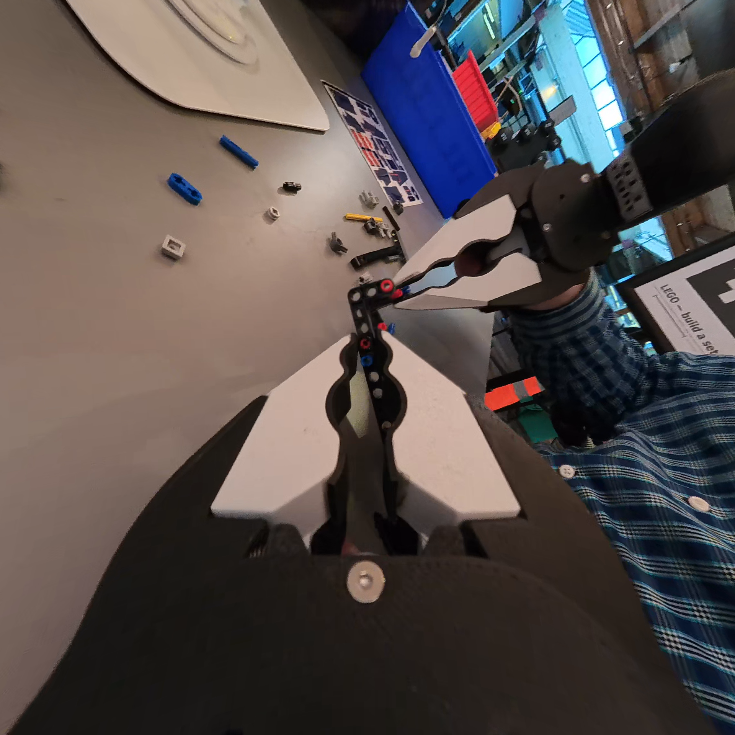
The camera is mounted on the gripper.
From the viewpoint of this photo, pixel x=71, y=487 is 9 cm away.
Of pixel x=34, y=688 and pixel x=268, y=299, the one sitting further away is pixel x=268, y=299.
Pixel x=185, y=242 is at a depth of 15 cm.
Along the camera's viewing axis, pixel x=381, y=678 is 4 cm out.
